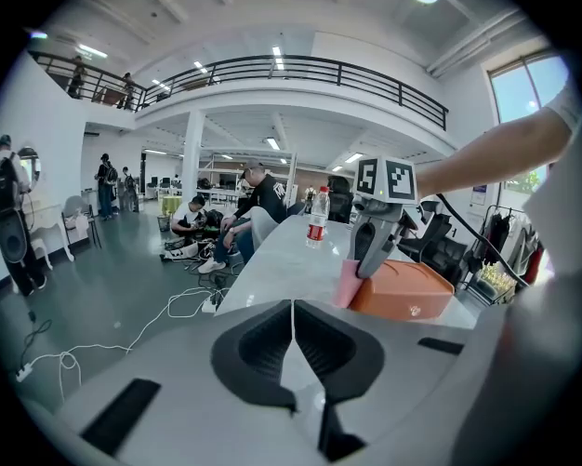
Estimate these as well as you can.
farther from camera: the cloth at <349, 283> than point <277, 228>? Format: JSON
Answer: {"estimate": false}
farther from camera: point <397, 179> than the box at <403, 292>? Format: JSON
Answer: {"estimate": false}
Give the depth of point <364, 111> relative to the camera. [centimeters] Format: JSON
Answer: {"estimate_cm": 174.2}
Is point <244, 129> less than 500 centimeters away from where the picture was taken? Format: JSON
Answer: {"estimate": true}
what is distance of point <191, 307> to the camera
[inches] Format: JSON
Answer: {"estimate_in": 35.0}
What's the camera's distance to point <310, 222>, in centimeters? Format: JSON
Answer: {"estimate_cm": 50.4}
